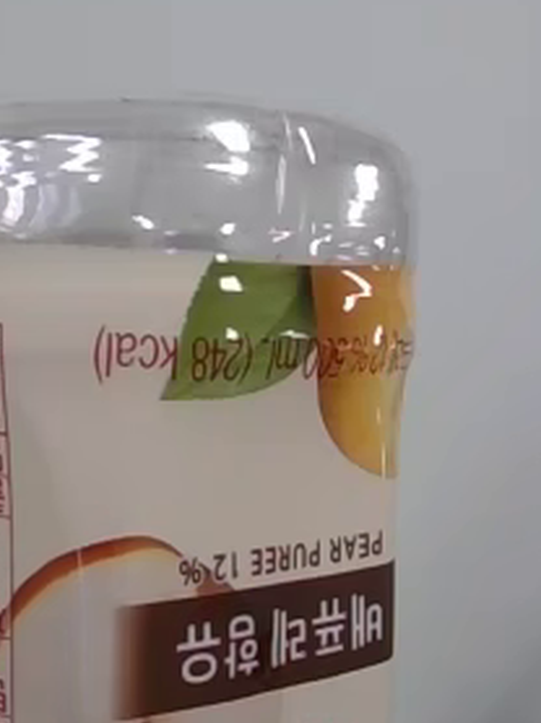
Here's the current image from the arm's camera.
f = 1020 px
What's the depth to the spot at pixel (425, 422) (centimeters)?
71.8 centimeters
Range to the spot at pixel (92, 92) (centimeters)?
47.0 centimeters
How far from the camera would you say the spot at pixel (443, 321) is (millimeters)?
694 millimeters
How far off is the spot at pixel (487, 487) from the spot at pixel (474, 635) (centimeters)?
15.0 centimeters
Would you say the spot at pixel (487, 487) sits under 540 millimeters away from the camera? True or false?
false
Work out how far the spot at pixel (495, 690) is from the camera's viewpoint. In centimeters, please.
93.3 centimeters
